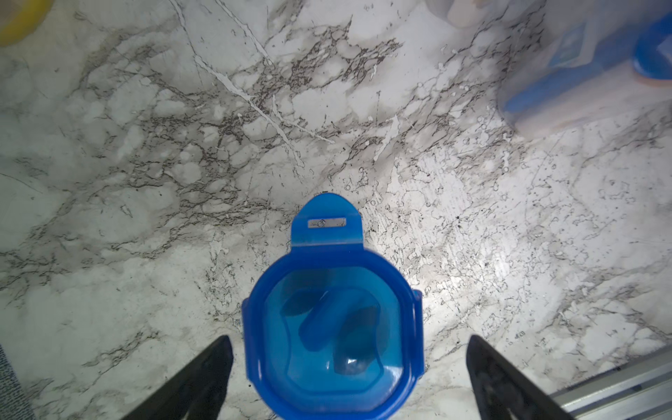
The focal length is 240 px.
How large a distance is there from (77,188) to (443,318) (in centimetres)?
40.7

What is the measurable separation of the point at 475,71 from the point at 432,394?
0.317 meters

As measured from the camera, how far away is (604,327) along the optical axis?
0.801 feet

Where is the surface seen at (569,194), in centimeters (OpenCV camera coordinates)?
(22.7, -1.9, 23.6)

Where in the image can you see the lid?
(333, 328)

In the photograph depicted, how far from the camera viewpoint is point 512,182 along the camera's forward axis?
0.777ft

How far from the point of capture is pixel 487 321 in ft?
0.811

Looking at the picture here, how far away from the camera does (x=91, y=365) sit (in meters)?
0.261

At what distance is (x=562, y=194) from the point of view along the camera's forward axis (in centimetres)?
23.6

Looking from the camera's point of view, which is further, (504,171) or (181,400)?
(504,171)

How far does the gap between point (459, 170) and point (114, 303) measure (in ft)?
1.278

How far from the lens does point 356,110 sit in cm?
23.5

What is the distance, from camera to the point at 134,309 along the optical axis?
0.255 meters

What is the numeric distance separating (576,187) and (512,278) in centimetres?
10.7

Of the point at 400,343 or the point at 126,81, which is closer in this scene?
the point at 400,343

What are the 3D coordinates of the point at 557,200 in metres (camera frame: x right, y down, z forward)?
(0.215, -0.012, 0.237)

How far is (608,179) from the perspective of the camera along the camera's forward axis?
9.21 inches
